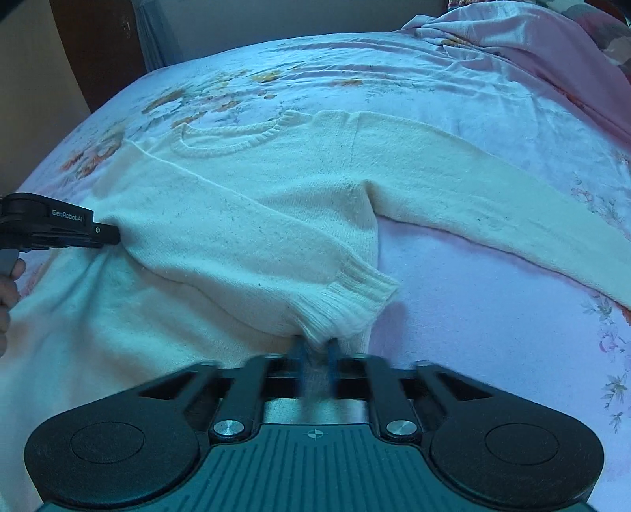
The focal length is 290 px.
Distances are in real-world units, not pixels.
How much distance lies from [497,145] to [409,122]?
0.108m

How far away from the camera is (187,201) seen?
0.857ft

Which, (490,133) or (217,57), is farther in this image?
(217,57)

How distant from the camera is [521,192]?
8.59 inches

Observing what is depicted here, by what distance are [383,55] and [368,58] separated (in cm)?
5.0

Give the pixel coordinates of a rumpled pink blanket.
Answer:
[552,43]

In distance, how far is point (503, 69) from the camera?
0.416 meters

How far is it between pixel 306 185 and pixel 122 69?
7.948ft

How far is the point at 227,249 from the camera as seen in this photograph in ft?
0.690

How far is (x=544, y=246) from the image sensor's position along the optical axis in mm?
181

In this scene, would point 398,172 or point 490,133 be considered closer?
point 398,172

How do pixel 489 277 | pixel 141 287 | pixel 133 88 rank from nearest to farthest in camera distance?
1. pixel 489 277
2. pixel 141 287
3. pixel 133 88

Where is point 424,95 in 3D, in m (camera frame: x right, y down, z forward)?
(0.159, -0.254, 0.348)

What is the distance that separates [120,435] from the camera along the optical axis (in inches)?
1.81

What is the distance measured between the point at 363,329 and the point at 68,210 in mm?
232

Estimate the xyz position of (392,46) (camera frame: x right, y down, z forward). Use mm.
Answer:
(205, -589, 581)

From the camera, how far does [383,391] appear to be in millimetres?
73

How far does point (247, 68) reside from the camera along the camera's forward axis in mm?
585
